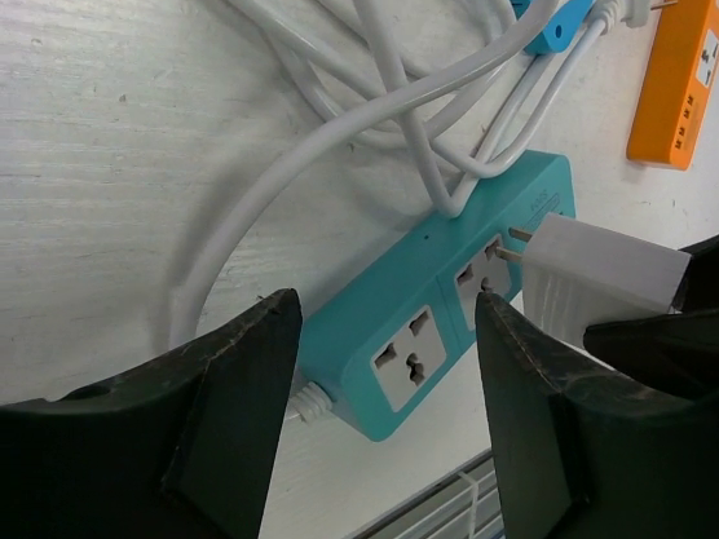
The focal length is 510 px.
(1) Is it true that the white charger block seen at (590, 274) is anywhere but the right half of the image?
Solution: No
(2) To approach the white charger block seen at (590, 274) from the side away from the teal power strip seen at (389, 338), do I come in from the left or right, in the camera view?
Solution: Right
